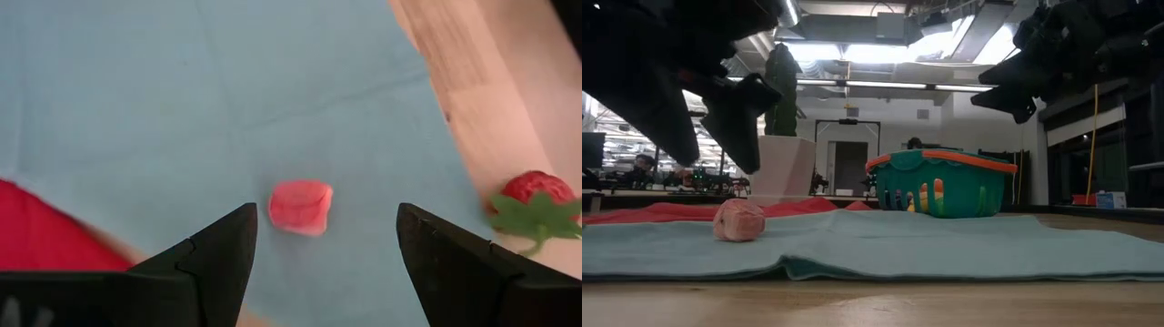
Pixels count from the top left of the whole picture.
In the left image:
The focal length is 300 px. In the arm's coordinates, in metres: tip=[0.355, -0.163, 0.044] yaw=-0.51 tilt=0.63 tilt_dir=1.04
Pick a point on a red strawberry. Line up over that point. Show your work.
Red strawberry: at (536, 196)
Going straight down, the gripper lands at: (317, 222)
Gap right in the image ≈ 0.100 m
Gap up in the image ≈ 0.011 m
Image right, in the arm's axes = (cos(yaw), sin(yaw)) = (cos(-0.51), sin(-0.51)) = (0.873, -0.488)
Image up, in the arm's axes = (-sin(yaw), cos(yaw)) = (0.488, 0.873)
Move = gap right × image right + gap up × image up = 0.100 × (0.873, -0.488) + 0.011 × (0.488, 0.873) = (0.093, -0.039) m
Target = tip + move = (0.355, -0.163) + (0.093, -0.039) = (0.448, -0.202) m
Length of the move = √(0.093² + (-0.039)²) = 0.101 m
Lined up to begin with (within 0.02 m)? 0.101 ≥ 0.02, so no
